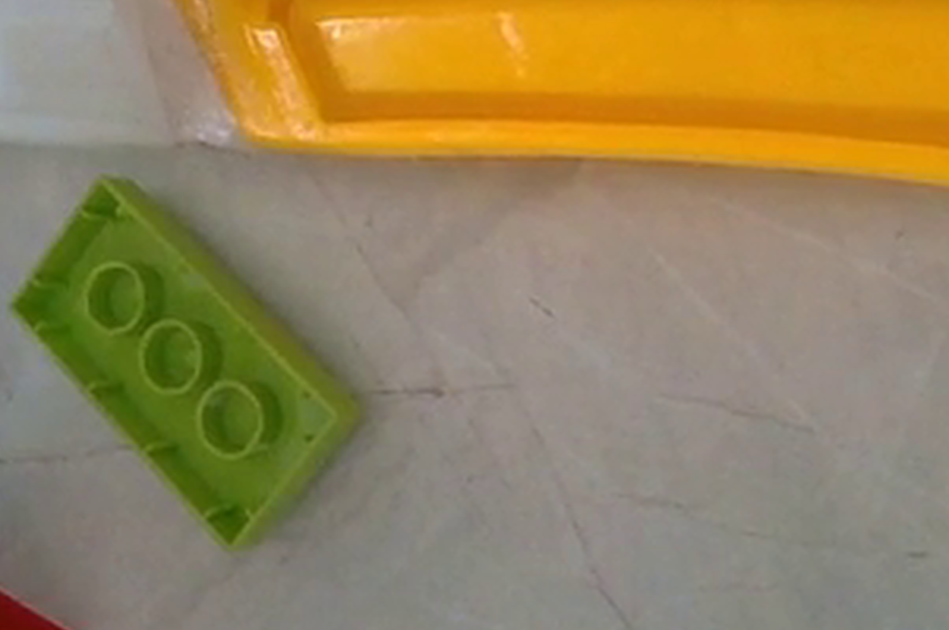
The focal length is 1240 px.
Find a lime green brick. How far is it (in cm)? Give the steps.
Position in the image: (143, 313)
Edge pixels: (114, 423), (248, 290)
Size in the image = √((248 - 114)² + (423 - 290)²) = 189 px
Actual size ≈ 3.4 cm
Depth = focal length · actual size / size in the image = 1240 · 3.4 / 189 = 22.3 cm
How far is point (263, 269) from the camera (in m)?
0.222
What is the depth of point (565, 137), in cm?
16.8
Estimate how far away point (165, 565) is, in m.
0.227
